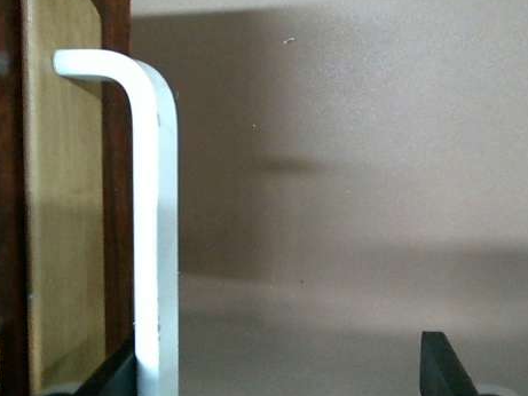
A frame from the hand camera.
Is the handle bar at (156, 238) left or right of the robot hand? left
